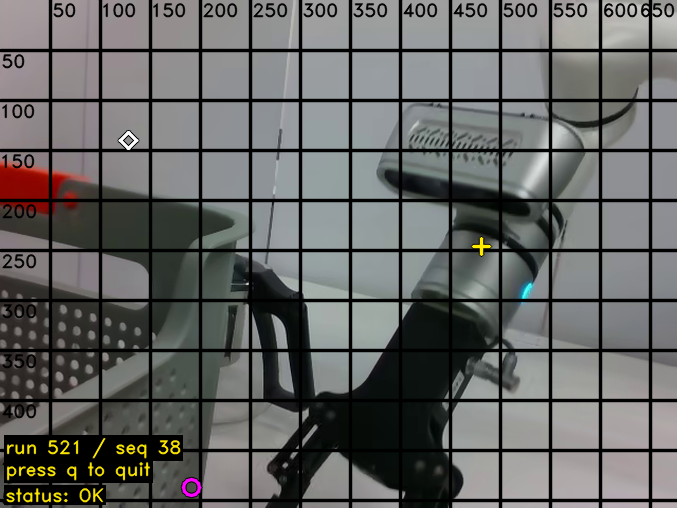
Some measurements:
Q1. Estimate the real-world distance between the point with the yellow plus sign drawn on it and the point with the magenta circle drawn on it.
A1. 19.6 centimeters.

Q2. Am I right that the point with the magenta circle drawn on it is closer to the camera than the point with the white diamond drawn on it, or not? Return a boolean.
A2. True

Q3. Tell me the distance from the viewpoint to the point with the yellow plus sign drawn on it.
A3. 36.2 centimeters.

